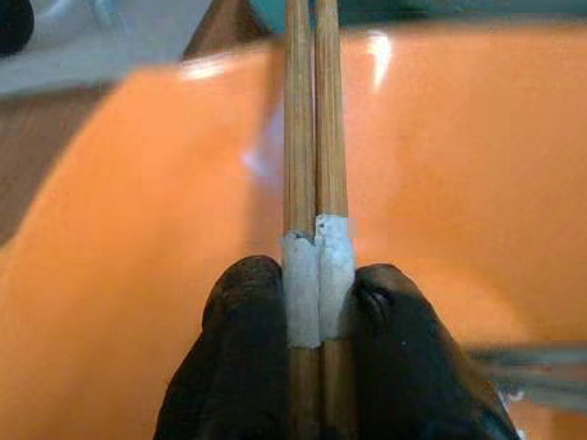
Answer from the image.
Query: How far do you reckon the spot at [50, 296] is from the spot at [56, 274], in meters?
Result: 0.006 m
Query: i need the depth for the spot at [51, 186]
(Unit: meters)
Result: 0.137 m
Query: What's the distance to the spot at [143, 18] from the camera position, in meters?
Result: 0.290 m
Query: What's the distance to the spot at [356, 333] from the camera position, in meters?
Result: 0.081 m
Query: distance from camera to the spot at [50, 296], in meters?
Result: 0.125 m
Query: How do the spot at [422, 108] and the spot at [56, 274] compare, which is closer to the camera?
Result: the spot at [56, 274]
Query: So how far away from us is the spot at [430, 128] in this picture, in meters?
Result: 0.164 m
